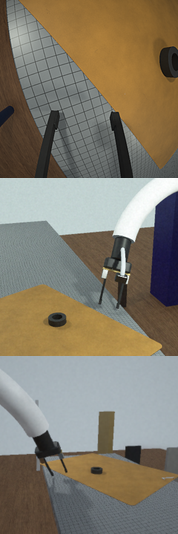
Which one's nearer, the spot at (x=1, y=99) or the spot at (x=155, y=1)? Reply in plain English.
The spot at (x=155, y=1) is closest.
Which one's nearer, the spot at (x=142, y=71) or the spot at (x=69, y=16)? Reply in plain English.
The spot at (x=69, y=16) is closest.
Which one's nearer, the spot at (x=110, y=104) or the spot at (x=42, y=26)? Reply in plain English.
The spot at (x=42, y=26) is closest.
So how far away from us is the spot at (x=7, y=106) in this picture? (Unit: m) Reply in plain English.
0.872 meters.
